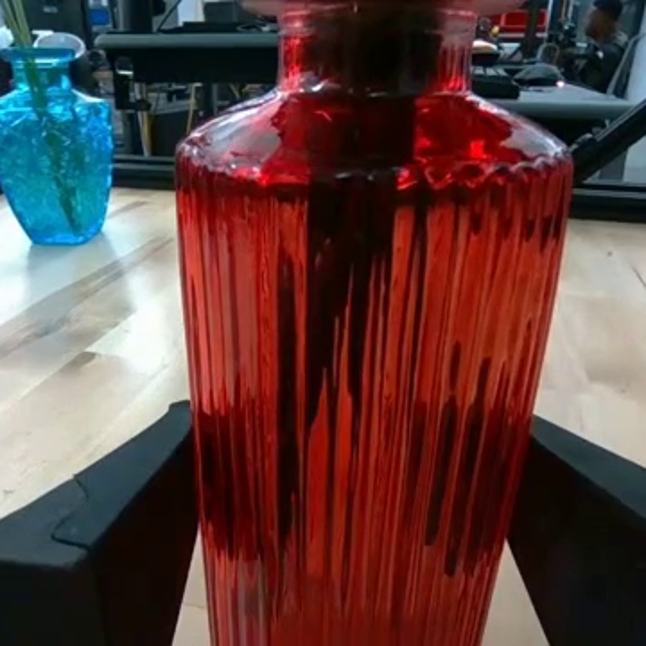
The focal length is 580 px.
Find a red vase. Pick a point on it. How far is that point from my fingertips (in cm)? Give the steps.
Where the fingertips would meet: at (349, 430), depth ≈ 11.0 cm
Red vase: at (372, 323), depth ≈ 6.5 cm
Ahead = object depth - fingertip depth = 6.5 - 11.0 = -4.5 cm
Right of the fingertips ≈ -0.2 cm
Down from the fingertips ≈ -2.0 cm
Distance = sqrt(ahead^2 + right^2 + down^2) = sqrt((-4.5)^2 + (-0.2)^2 + (-2.0)^2) = 4.9 cm
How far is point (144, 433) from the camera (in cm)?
9.2
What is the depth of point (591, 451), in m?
0.085
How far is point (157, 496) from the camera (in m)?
0.078
